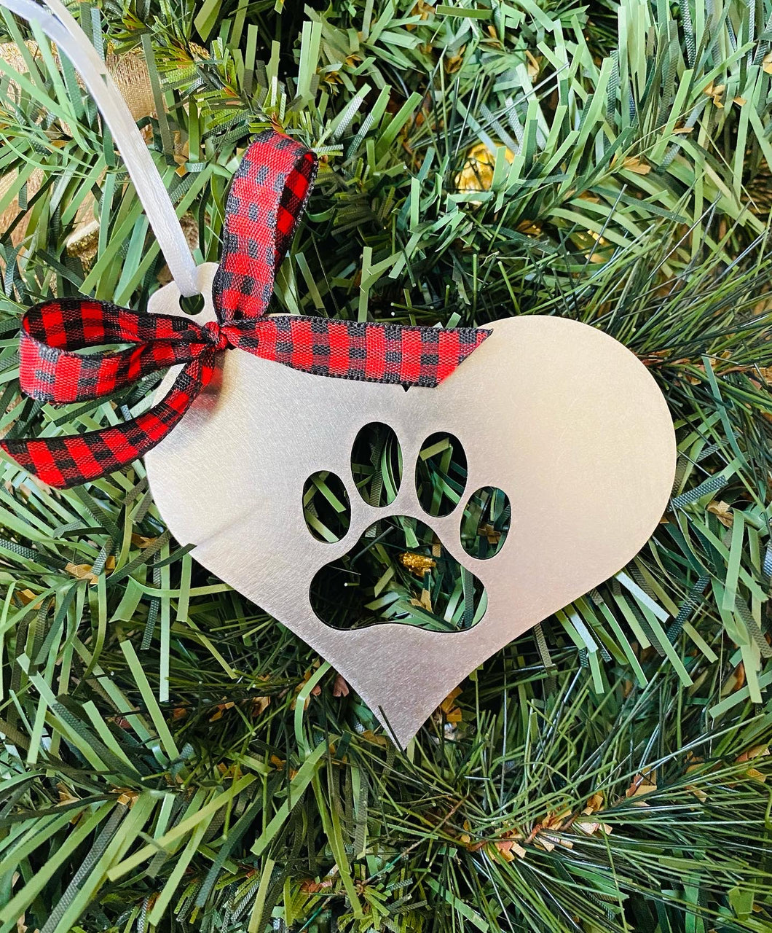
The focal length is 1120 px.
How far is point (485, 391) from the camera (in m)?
0.19
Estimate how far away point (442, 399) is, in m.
0.19
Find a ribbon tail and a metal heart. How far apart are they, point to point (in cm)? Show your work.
Ribbon tail: pixel (361, 348), depth ≈ 18.1 cm
Metal heart: pixel (511, 443), depth ≈ 18.6 cm
Gap in the image plane ≈ 2.9 cm
Depth gap = 18.6 − 18.1 = 0.5 cm
Distance = √(gap in the image plane² + depth gap²) = √(2.9² + 0.5²) = 2.9 cm
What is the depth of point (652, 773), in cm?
18.8
